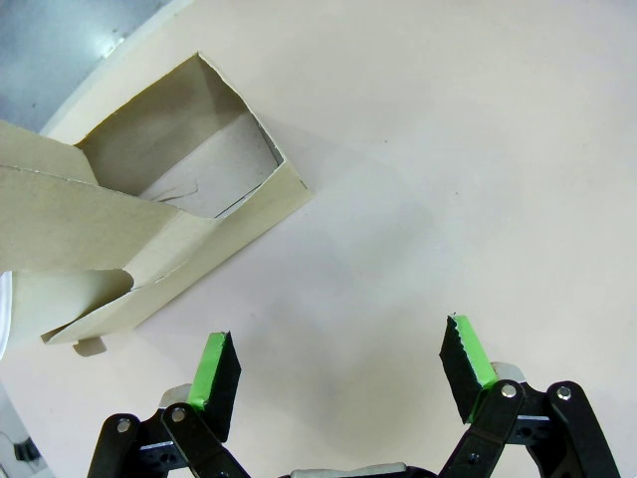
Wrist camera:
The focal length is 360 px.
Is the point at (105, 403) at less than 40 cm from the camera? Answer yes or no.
Yes

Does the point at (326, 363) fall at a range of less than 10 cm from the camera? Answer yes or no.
No

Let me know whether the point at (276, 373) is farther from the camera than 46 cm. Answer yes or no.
No

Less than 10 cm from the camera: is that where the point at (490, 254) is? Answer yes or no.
No

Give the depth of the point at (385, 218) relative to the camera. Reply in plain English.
That's 23.5 cm.

